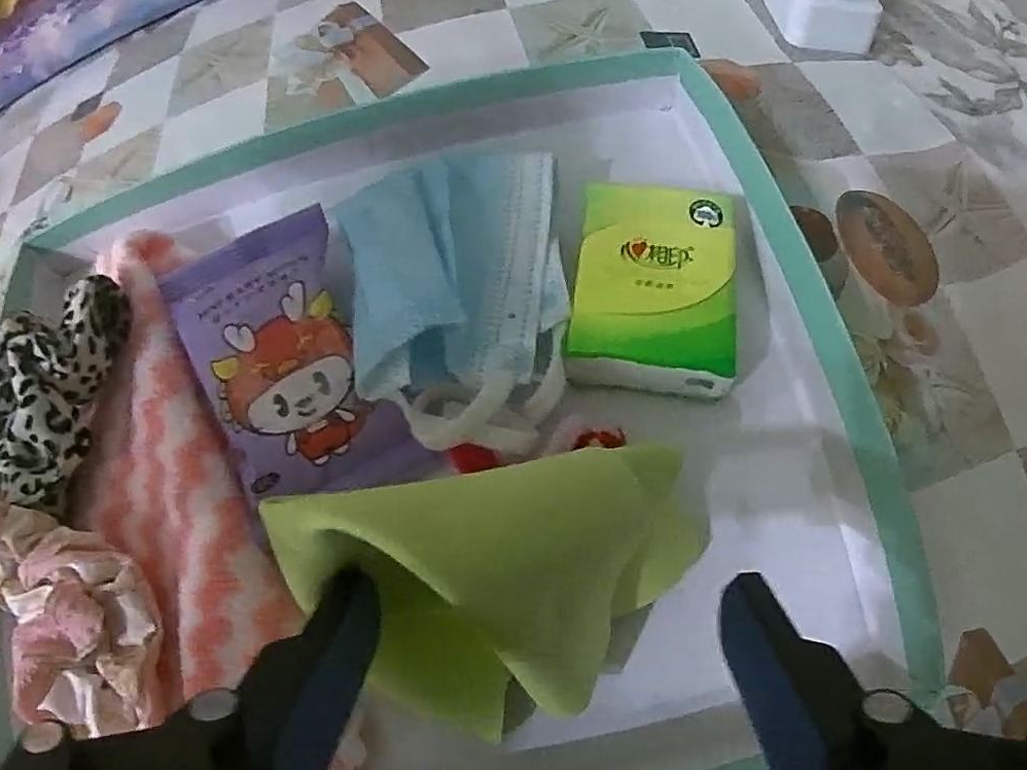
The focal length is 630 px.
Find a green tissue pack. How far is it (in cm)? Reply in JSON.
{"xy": [654, 298], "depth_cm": 17.5}
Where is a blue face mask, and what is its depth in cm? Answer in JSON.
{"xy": [460, 284], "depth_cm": 17.4}
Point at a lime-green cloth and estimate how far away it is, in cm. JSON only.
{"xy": [506, 571], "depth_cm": 10.9}
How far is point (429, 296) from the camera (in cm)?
16.0
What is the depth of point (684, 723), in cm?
15.5
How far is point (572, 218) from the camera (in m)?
0.20
